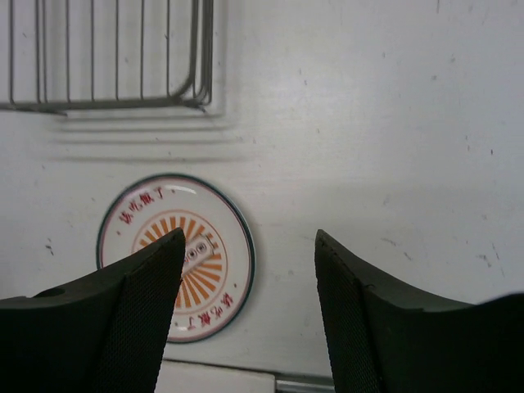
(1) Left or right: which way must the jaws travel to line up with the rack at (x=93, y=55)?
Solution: Left, as far as I can tell.
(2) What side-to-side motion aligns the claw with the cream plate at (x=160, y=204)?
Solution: Around 10.4 cm left.
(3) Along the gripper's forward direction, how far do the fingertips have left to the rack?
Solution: I'd say 28.2 cm.
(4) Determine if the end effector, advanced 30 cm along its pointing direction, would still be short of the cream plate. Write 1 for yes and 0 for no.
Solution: 0
